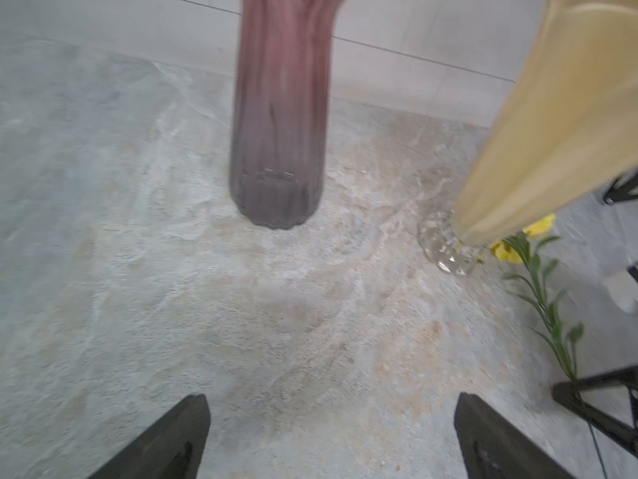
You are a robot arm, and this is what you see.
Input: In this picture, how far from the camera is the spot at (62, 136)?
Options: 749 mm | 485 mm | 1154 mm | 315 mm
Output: 315 mm
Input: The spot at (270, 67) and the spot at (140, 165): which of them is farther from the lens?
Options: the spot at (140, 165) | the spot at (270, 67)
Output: the spot at (140, 165)
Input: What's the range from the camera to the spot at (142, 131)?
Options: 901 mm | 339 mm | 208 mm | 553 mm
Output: 339 mm
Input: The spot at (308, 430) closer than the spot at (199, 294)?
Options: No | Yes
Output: Yes
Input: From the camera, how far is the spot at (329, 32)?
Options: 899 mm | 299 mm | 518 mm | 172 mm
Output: 172 mm
